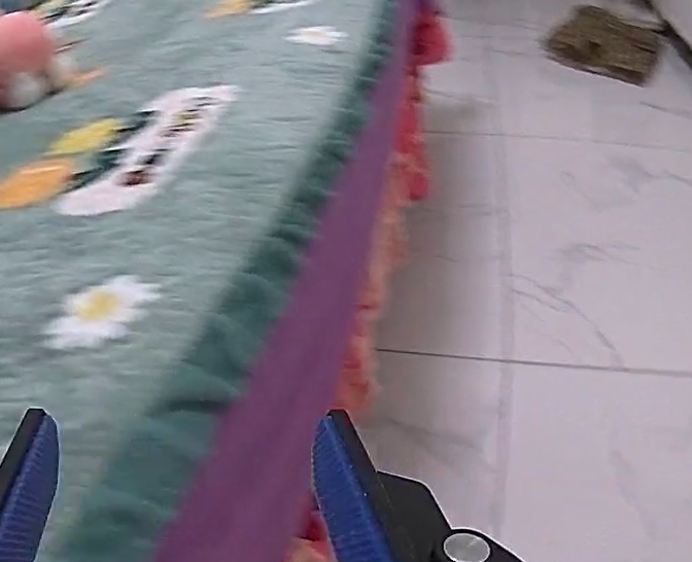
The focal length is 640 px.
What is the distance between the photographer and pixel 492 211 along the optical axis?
1.386 metres

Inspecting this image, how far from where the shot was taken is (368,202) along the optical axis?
73.6 cm

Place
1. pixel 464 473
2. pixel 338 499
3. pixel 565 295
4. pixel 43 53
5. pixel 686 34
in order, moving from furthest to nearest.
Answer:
pixel 686 34
pixel 565 295
pixel 464 473
pixel 43 53
pixel 338 499

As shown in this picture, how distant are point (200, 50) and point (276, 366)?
1.817 ft

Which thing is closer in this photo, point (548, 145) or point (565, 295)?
point (565, 295)

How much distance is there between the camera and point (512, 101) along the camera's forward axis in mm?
1797

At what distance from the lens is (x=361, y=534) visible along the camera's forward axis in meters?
0.095

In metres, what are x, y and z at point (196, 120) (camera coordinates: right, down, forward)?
(-0.152, -0.168, 0.636)

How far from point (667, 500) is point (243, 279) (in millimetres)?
762

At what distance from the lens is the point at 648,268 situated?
1213 millimetres

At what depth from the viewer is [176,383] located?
35.6 cm

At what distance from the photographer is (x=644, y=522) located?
0.807 metres

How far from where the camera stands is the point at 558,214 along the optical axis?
136.0 centimetres

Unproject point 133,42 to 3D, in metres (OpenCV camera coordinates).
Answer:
(-0.331, -0.391, 0.942)

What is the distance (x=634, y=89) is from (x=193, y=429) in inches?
76.56

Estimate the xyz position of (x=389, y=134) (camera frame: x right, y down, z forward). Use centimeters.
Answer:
(6.8, -20.7, 89.9)

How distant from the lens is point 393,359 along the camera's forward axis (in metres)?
1.075

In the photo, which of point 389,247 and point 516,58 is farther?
point 516,58

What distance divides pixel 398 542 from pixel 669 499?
0.933m

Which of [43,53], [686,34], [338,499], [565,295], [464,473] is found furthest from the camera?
[686,34]

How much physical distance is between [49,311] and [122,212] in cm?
12.6

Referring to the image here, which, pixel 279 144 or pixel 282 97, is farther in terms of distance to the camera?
pixel 282 97

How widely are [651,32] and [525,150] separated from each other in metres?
1.052
